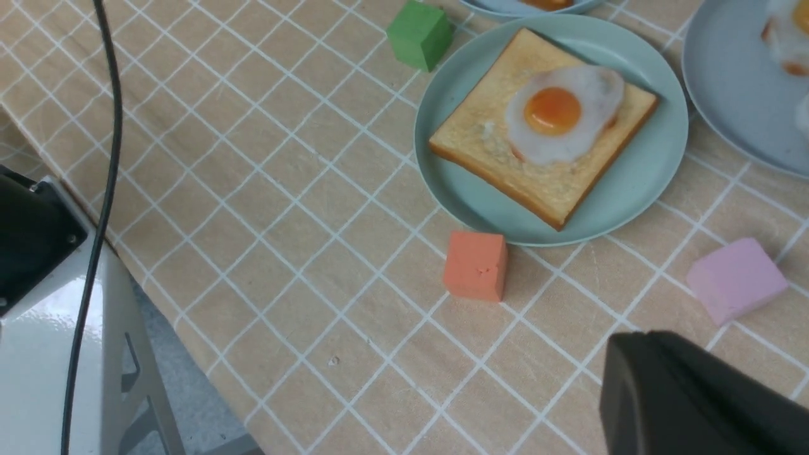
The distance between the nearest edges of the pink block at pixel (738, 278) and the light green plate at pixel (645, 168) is 0.049m.
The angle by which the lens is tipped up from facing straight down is 27 deg.
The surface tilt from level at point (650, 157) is 16 deg.
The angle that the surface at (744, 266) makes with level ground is 1 deg.
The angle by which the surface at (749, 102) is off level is 1 deg.
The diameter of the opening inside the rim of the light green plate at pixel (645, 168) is 0.177m.
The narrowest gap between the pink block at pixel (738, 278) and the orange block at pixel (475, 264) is 0.106m.
